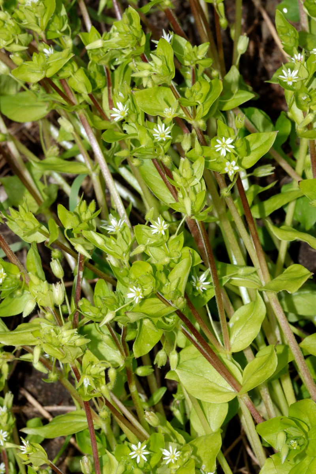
Prompt: Report the depth value at the green stem at <291, 205>.
Response: 30.3 cm.

Prompt: In three-dimensional space, how far apart are the green leaf at <202, 377> and the green stem at <291, 205>?
Response: 8.1 cm.

